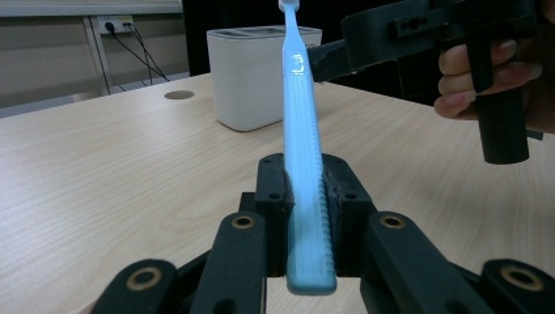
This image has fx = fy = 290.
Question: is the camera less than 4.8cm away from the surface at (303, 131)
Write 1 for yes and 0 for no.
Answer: 0

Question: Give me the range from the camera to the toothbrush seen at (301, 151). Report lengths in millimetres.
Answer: 88mm

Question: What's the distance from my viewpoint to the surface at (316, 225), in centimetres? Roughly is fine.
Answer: 7cm

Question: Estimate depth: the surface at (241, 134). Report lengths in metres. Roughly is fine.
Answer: 0.36m

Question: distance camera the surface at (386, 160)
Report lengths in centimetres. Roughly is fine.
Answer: 31cm

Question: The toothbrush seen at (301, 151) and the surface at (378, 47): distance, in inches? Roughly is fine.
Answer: 3in

